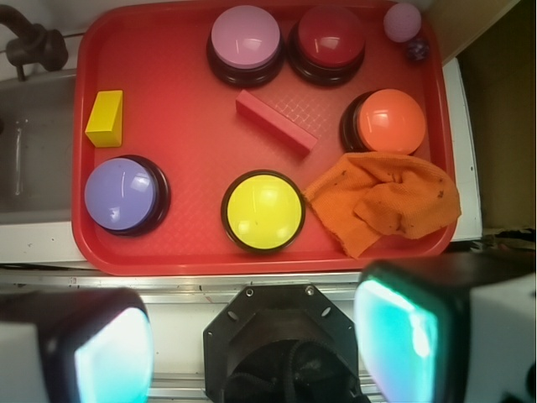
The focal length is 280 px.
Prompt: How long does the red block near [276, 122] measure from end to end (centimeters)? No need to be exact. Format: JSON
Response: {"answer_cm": 9}

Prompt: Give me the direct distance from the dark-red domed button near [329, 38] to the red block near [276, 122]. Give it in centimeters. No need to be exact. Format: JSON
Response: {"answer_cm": 11}

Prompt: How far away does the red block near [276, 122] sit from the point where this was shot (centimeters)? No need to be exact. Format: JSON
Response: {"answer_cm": 28}

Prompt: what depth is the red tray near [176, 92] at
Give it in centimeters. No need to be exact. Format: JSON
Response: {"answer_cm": 32}

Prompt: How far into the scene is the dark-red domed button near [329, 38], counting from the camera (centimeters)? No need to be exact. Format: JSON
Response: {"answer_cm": 29}

